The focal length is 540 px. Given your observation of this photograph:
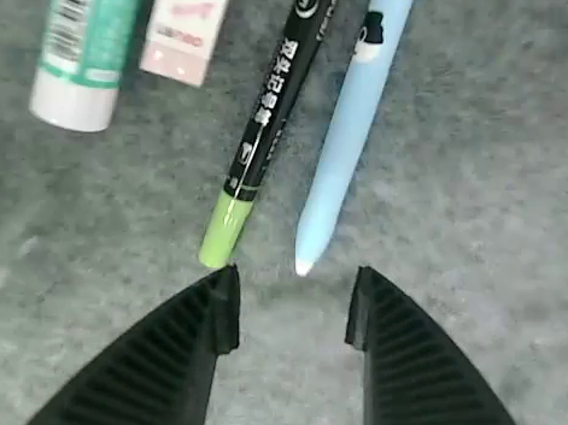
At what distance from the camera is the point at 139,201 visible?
169 millimetres

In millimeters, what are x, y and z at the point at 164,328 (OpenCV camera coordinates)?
(-24, 23, 109)

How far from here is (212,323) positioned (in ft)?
0.393

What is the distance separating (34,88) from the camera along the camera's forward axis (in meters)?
0.152

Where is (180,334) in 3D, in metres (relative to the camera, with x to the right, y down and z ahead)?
(-0.021, 0.024, 0.109)

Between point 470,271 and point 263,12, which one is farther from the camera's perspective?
point 470,271

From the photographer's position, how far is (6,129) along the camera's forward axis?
157 mm

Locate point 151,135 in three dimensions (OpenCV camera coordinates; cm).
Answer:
(-3.9, -2.3, 16.0)

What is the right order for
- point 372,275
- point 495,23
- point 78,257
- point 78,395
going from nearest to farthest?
point 78,395 < point 372,275 < point 495,23 < point 78,257

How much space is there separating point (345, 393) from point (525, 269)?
79 millimetres

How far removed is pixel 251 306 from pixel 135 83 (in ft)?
0.270

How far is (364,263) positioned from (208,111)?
0.072 metres

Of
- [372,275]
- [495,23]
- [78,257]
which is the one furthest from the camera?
[78,257]

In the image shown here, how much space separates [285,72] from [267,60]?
0.034 ft

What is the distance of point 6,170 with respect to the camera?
6.36 inches

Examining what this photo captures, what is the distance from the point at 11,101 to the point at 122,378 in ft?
0.319

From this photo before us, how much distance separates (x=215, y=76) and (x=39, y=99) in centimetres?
4.7

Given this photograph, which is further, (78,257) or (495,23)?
(78,257)

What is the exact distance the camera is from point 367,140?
165mm

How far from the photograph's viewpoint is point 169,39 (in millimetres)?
135

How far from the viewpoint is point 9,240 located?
0.171 meters

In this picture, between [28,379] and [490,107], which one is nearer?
[490,107]

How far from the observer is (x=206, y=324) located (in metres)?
0.116
